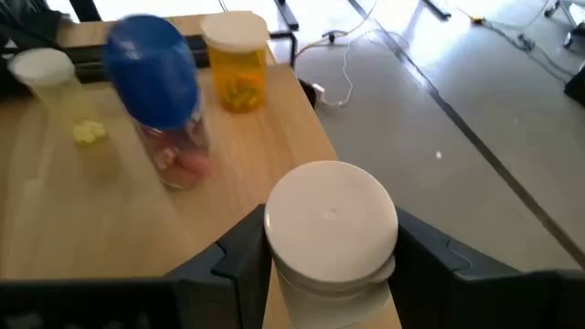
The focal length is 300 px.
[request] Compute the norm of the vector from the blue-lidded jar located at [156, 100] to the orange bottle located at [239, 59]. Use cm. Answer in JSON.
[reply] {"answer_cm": 8.3}
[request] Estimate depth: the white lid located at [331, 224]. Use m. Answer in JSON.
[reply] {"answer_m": 0.081}
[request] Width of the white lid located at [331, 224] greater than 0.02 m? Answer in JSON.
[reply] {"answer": true}
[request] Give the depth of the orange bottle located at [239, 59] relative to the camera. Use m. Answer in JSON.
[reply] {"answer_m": 0.205}
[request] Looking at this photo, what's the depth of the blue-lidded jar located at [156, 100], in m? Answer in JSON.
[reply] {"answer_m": 0.138}
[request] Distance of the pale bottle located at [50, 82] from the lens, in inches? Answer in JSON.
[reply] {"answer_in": 6.6}
